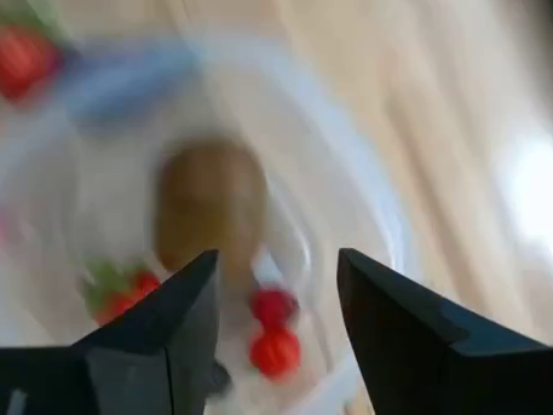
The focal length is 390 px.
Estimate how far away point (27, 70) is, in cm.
17.6
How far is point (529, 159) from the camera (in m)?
0.254
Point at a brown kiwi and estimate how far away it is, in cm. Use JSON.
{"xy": [209, 209], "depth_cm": 18.3}
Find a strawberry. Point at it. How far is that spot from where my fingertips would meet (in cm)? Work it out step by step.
Where the fingertips would meet: at (286, 266), depth: about 10.9 cm
Strawberry: at (125, 287), depth: about 19.5 cm
Ahead = object depth - fingertip depth = 19.5 - 10.9 = 8.6 cm
Right of the fingertips: about -7.1 cm
Down from the fingertips: about 2.5 cm
Total distance = sqrt(ahead^2 + right^2 + down^2) = sqrt(8.6^2 + (-7.1)^2 + 2.5^2) = 11.4 cm
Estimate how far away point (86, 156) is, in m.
0.198
